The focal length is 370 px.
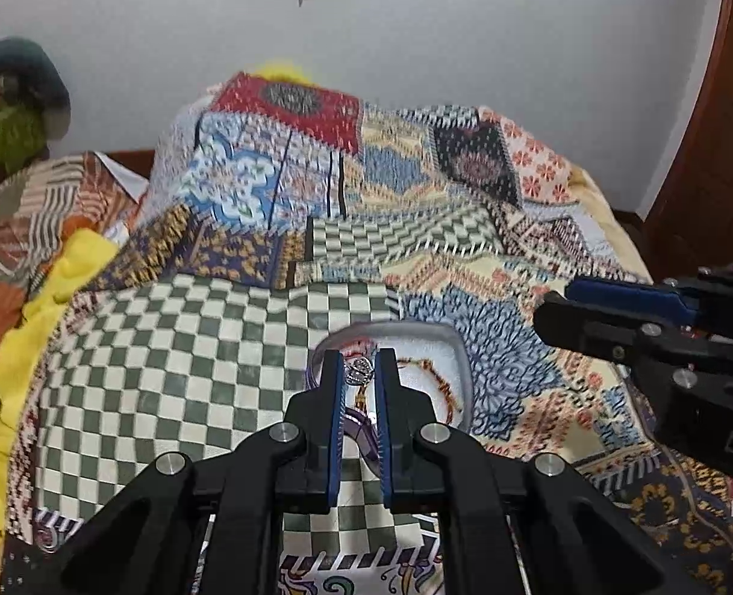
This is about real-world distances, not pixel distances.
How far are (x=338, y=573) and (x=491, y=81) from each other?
1.551 m

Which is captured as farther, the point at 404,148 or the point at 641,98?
the point at 641,98

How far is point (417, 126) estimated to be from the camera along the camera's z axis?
638 millimetres

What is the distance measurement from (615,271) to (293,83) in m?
0.611

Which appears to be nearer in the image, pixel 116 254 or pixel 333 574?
pixel 333 574

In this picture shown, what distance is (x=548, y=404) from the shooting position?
8.23 inches

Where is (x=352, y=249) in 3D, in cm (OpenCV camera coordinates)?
(-1.4, -4.8, 36.8)

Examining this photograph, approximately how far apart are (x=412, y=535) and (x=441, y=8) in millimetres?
1433

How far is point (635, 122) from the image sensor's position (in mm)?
1378

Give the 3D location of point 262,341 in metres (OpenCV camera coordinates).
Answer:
(-0.067, 0.029, 0.232)

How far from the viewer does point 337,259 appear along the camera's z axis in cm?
33.7

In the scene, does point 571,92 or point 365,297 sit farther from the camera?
point 571,92

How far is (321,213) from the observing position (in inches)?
16.87

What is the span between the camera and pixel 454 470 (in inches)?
2.72

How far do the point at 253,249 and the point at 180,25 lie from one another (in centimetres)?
118.2

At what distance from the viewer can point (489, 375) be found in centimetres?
25.4

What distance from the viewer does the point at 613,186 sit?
167.9 centimetres

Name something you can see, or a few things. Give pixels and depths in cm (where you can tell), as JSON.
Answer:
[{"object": "small silver ring", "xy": [361, 369]}, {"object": "quilt", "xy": [217, 337], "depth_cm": 22.6}, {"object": "purple bangle", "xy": [361, 431]}, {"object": "beaded bracelet", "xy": [439, 379]}, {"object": "clear tray", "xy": [453, 346]}]
